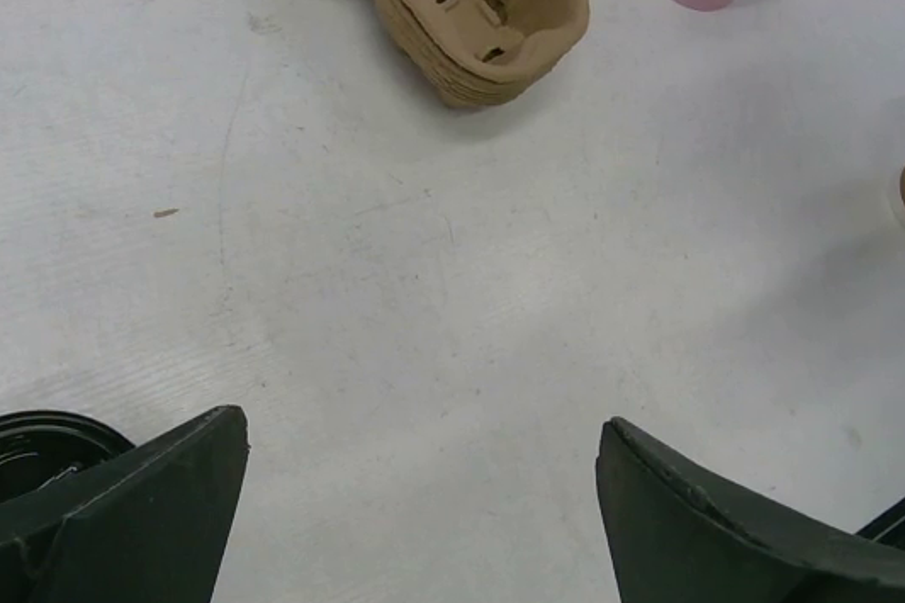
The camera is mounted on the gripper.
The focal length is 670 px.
(1) What is the forward (approach-axis) distance from the jaw tips to the black plastic lid?
A. 1.2 inches
B. 1.8 inches
C. 0.8 inches
Solution: B. 1.8 inches
(2) For alignment with the black plastic lid, what lateral step should the arm take?
A. 6.4 inches to the left
B. 6.4 inches to the right
Solution: A. 6.4 inches to the left
